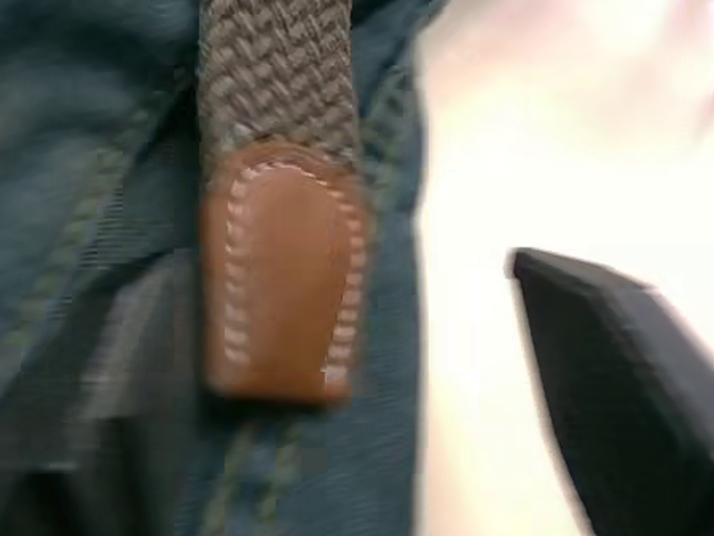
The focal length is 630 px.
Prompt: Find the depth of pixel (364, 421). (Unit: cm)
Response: Around 10.7cm.

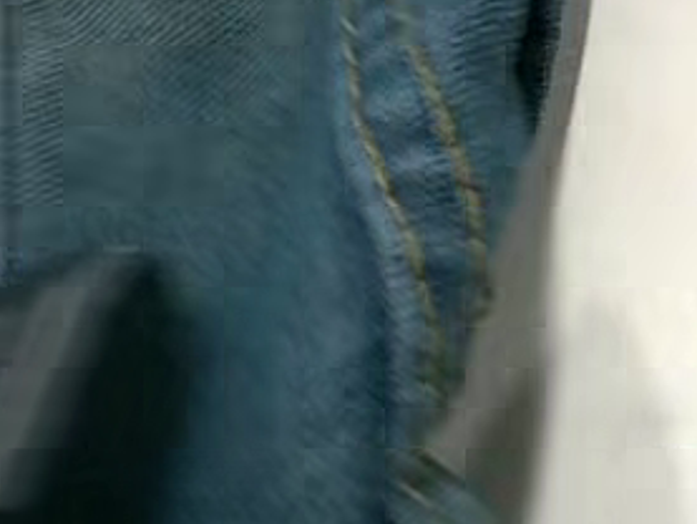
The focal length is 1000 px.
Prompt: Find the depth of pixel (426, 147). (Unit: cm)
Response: Around 10.0cm.

